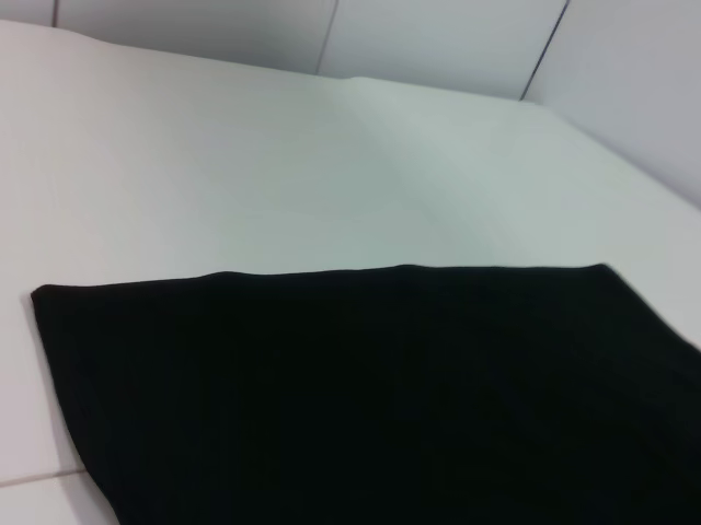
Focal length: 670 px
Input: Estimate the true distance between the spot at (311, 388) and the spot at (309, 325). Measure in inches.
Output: The spot at (311, 388) and the spot at (309, 325) sit about 2.3 in from each other.
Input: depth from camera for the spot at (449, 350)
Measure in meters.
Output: The distance between the lens and the spot at (449, 350) is 0.475 m.
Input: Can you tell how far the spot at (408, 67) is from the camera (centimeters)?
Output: Seen from the camera, the spot at (408, 67) lies at a depth of 100.0 cm.
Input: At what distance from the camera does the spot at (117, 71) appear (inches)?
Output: Along the camera's viewing axis, the spot at (117, 71) is 27.3 in out.
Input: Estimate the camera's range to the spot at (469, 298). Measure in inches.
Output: The camera sees the spot at (469, 298) at a depth of 21.4 in.
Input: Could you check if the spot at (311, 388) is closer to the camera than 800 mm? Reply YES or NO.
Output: YES
